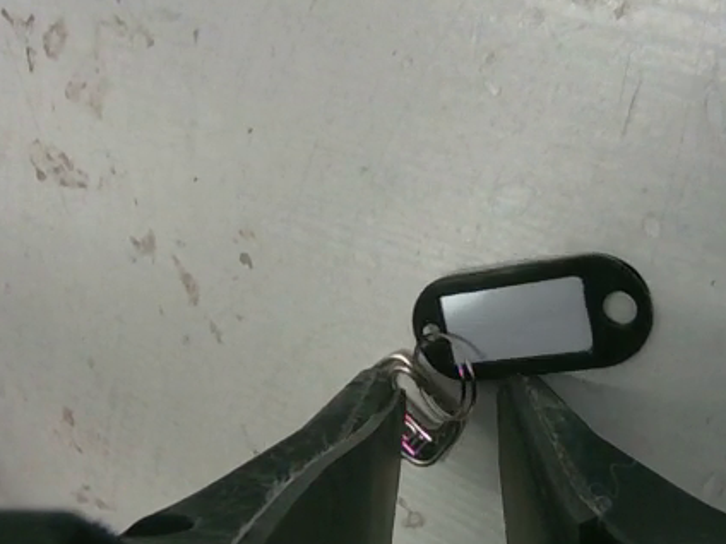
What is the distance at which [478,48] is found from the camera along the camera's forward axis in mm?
138

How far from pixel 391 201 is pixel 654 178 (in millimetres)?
54

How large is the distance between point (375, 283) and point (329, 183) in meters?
0.023

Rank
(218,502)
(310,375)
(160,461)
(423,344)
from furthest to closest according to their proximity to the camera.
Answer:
(160,461)
(310,375)
(423,344)
(218,502)

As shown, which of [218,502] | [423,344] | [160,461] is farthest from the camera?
[160,461]

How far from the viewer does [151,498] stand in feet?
0.723

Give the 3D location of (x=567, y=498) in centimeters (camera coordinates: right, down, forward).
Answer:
(2.2, 2.4, 7.7)

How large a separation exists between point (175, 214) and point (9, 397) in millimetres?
101

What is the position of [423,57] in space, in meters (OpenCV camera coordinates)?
(0.012, -0.041, 0.145)

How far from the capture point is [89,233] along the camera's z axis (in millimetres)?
208

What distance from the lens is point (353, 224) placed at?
0.162 metres

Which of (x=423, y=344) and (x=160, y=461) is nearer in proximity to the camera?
(x=423, y=344)

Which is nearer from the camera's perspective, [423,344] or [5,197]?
[423,344]

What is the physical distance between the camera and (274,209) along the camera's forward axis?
173 millimetres

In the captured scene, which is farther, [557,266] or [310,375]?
[310,375]

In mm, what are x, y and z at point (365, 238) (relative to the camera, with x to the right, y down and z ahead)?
(1, -7, 161)

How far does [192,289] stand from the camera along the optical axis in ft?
0.631

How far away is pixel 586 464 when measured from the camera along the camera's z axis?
3.46 inches

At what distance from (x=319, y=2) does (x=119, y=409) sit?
0.420 feet

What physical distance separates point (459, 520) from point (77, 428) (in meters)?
0.125

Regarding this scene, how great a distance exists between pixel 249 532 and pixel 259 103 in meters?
0.118

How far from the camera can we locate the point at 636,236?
5.08 inches

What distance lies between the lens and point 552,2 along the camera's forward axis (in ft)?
0.423
